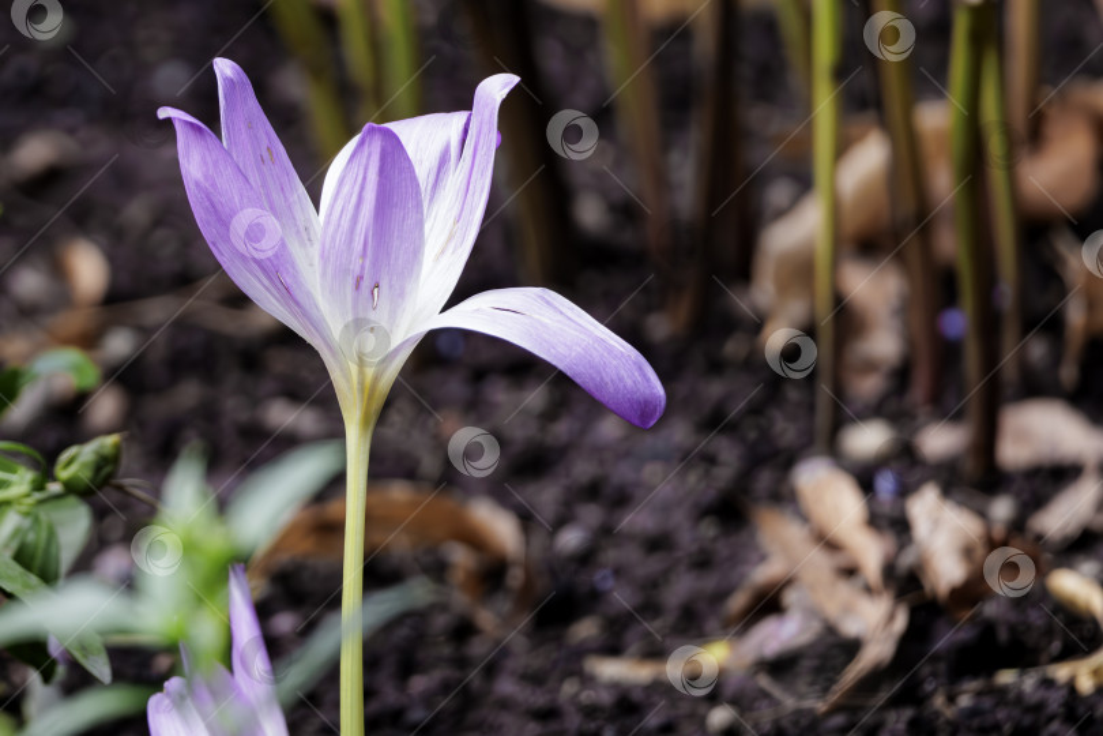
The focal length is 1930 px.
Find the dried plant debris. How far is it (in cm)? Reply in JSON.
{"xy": [413, 530], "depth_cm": 44.4}
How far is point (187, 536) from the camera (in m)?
0.355
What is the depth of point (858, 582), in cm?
40.0
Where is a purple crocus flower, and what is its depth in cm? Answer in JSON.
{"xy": [383, 247], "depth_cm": 28.4}
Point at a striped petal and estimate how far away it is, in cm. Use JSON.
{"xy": [563, 345], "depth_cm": 26.8}
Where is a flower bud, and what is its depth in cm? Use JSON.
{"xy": [89, 465], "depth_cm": 31.5}
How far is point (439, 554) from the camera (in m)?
0.457
